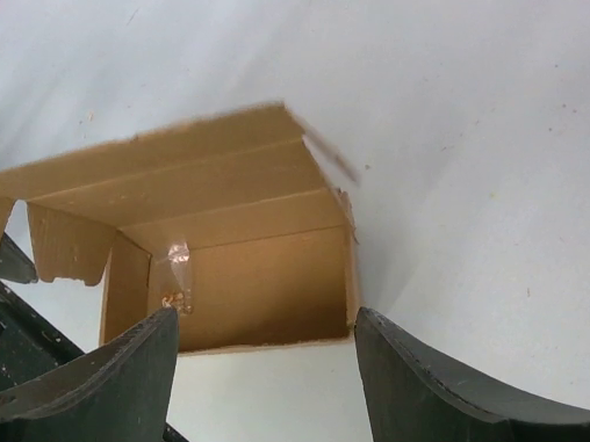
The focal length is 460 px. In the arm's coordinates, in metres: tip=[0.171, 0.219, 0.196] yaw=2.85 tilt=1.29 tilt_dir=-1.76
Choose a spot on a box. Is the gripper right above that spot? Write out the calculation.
Box: pixel (231, 188)
Going straight down, the gripper lands at: (361, 385)
Offset right in the picture ≈ -0.048 m
Offset up in the picture ≈ 0.100 m
Picture right, in the arm's axes = (cos(yaw), sin(yaw)) = (cos(2.85), sin(2.85)) = (-0.958, 0.287)
Picture up, in the arm's axes = (-sin(yaw), cos(yaw)) = (-0.287, -0.958)
Move = offset right * picture right + offset up * picture up = -0.048 * (-0.958, 0.287) + 0.100 * (-0.287, -0.958) = (0.017, -0.110) m
Target = tip + move = (0.171, 0.219) + (0.017, -0.110) = (0.188, 0.109) m
Distance to move = sqrt(0.017^2 + (-0.110)^2) = 0.111 m
Lined up (within 0.02 m)? 0.111 >= 0.02, so no
